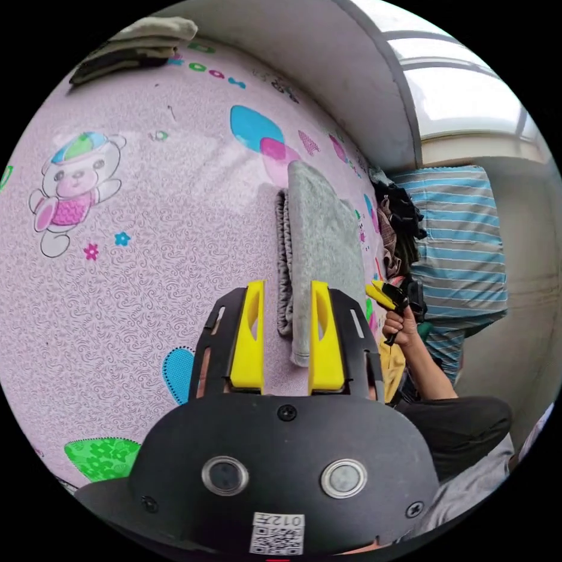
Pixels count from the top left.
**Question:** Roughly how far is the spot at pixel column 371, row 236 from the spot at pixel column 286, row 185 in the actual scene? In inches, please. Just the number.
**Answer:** 25.6

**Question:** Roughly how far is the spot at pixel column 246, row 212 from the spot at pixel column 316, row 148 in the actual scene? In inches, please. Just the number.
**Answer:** 17.5

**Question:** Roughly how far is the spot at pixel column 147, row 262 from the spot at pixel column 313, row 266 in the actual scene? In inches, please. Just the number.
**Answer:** 8.6

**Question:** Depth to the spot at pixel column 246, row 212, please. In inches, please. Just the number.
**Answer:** 10.0

